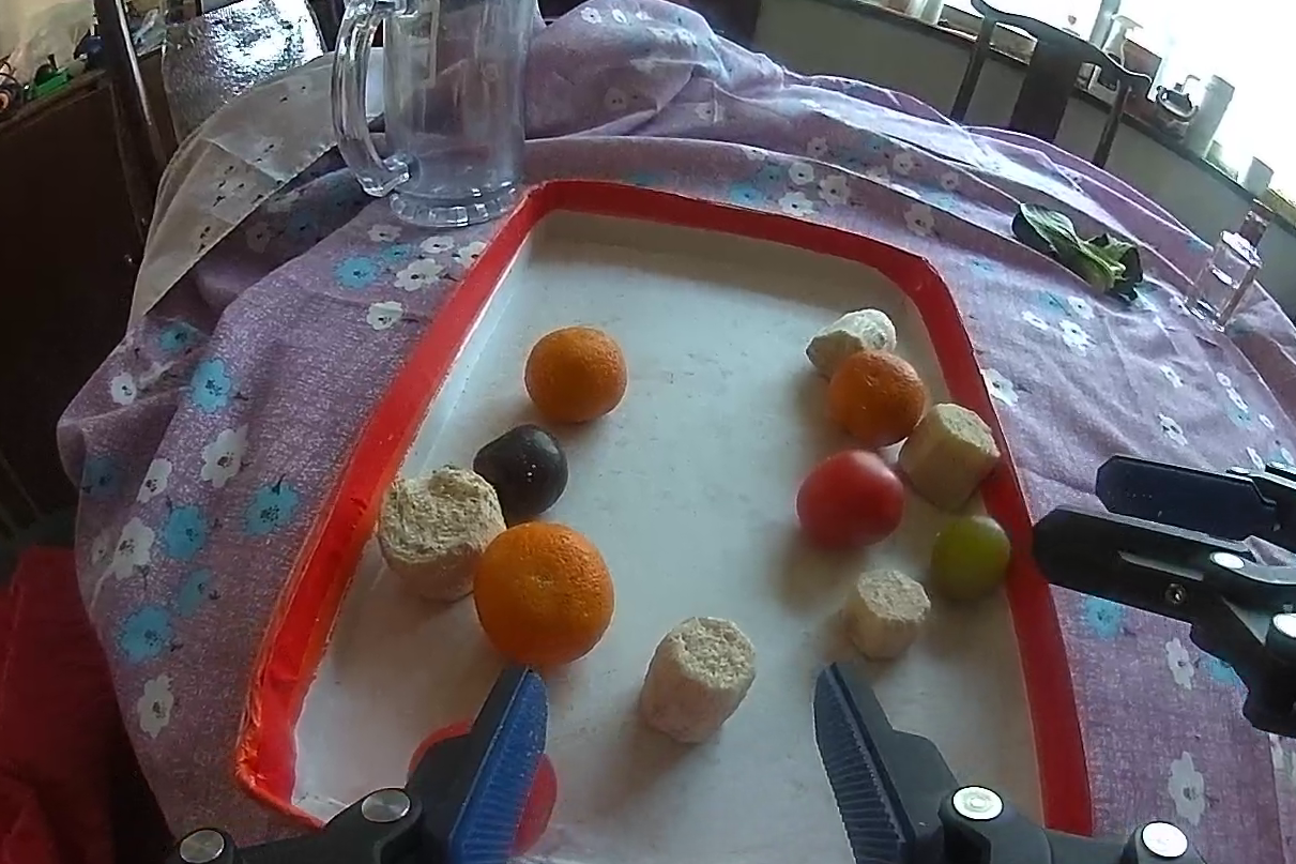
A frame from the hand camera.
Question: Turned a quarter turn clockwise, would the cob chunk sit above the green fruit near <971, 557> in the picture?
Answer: Yes

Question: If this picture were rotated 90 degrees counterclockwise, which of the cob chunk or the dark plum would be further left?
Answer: The dark plum

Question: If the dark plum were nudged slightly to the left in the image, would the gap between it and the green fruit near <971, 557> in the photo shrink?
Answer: No

